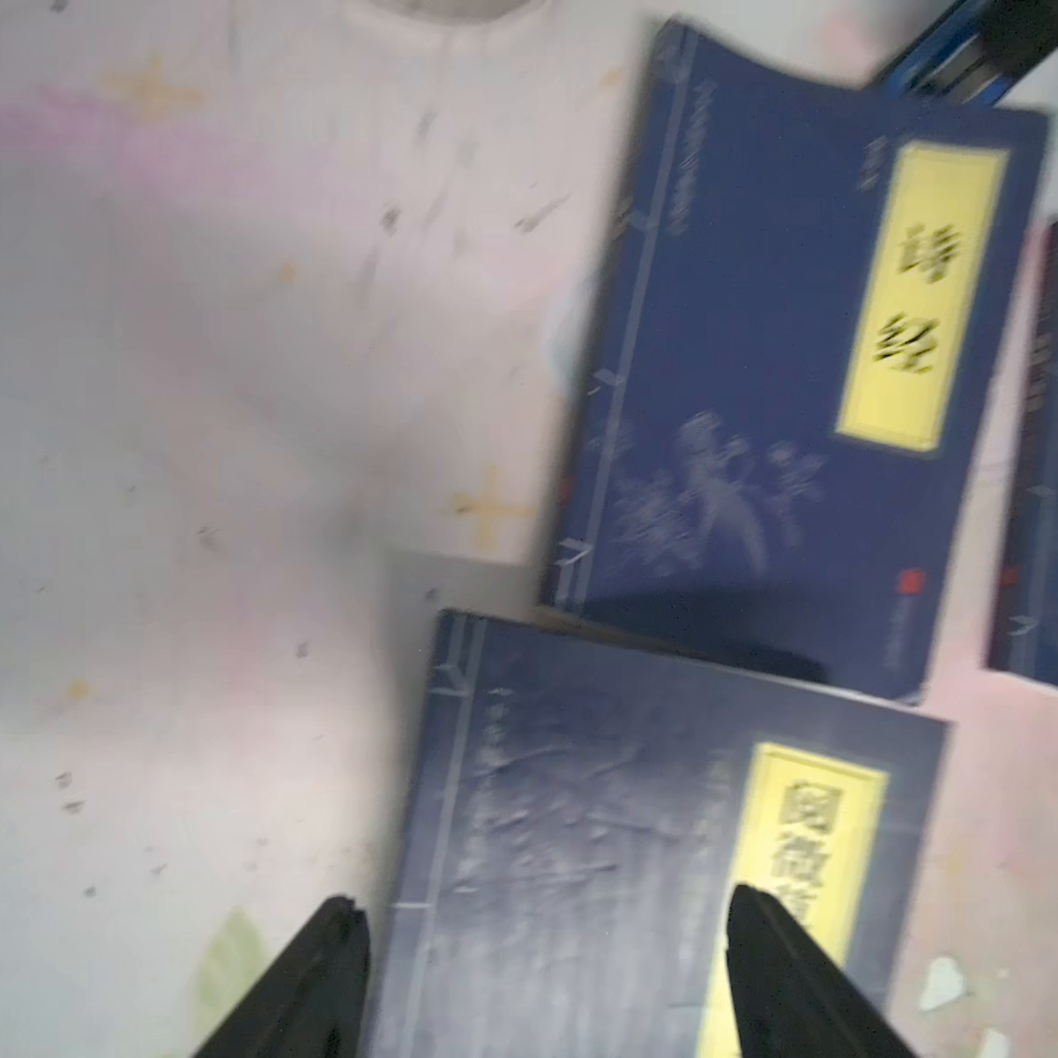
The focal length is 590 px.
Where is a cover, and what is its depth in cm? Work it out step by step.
Position in the image: (827, 214)
Endpoints: (602, 319), (981, 406)
Size in the image = √((981 − 602)² + (406 − 319)²) = 389 px
Real size ≈ 12.6 cm
Distance from the camera = focal length × real size ÷ size in the image = 590 × 12.6 ÷ 389 = 19.1 cm
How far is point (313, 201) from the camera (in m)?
0.169
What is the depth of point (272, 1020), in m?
0.067
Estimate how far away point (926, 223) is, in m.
0.193
